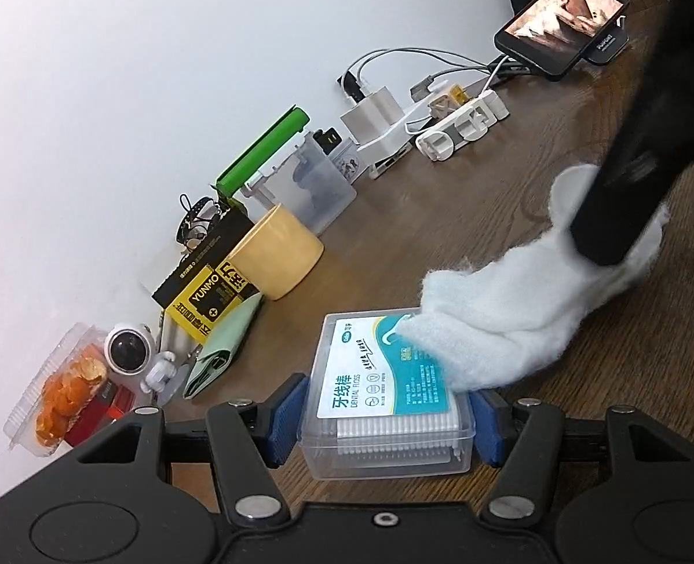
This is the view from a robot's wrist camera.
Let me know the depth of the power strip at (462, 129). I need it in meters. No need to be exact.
Estimated at 0.41m.
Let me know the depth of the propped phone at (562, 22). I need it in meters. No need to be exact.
Estimated at 0.31m.
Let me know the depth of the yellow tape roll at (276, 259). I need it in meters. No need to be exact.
Estimated at 0.49m.
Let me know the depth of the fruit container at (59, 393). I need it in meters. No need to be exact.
Estimated at 0.51m.
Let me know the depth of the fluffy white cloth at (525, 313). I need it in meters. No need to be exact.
Estimated at 0.13m.
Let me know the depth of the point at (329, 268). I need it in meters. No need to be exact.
Estimated at 0.46m.
